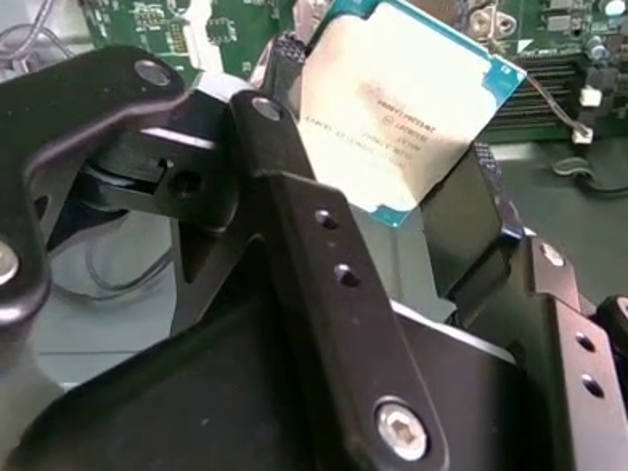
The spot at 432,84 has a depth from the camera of 13.9 centimeters.
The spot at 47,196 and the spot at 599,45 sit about 26.0 centimeters from each other.
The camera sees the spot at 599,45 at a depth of 27.2 centimeters.
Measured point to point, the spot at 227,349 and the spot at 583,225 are 23.9 centimeters apart.
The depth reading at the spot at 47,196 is 8.5 centimeters.
